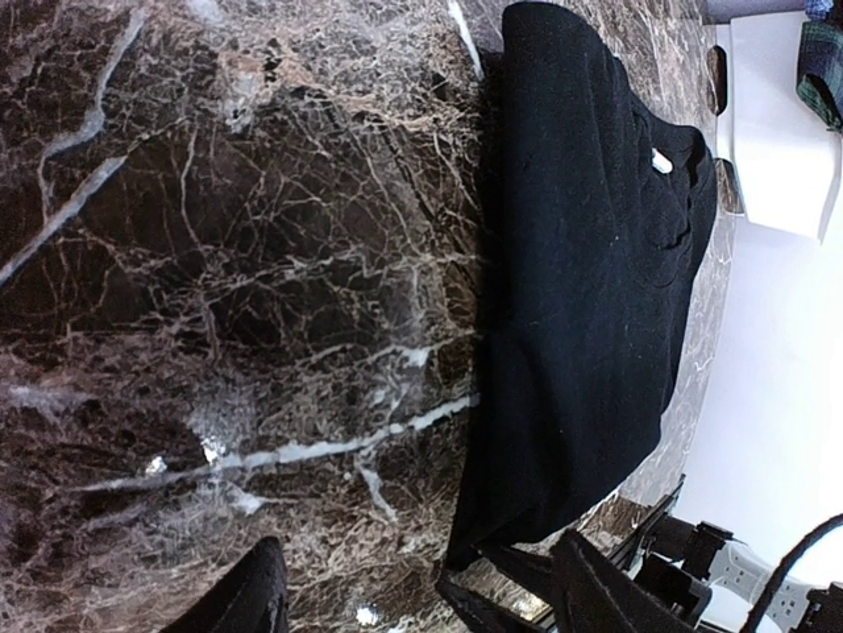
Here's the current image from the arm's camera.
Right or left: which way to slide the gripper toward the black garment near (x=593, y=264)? Right.
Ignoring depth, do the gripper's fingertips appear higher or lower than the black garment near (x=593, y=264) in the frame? Lower.
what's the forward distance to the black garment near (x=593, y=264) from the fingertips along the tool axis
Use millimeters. 118 millimeters.
